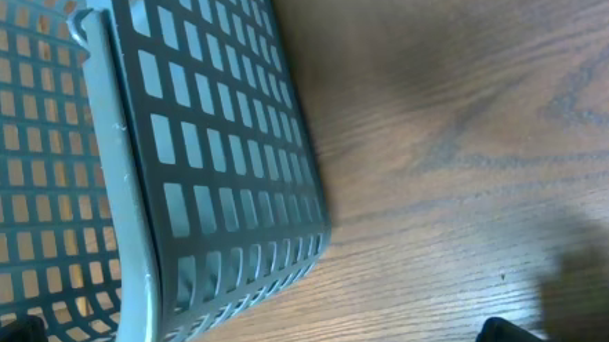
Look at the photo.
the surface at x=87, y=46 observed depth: 18.0 centimeters
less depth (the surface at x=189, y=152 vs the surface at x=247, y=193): the surface at x=189, y=152
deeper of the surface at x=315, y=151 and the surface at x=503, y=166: the surface at x=315, y=151
